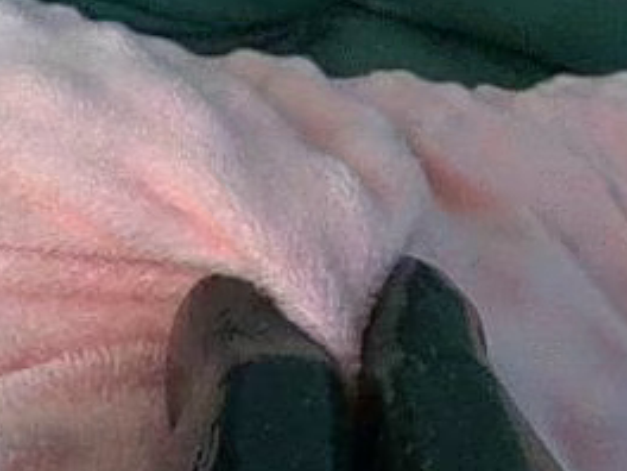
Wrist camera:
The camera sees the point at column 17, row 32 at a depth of 12.8cm.
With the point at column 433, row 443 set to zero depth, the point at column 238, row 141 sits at 4.2cm.
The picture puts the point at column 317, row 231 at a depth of 10.0cm.
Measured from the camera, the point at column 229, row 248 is 10.0cm away.
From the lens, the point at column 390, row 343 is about 8.3cm away.
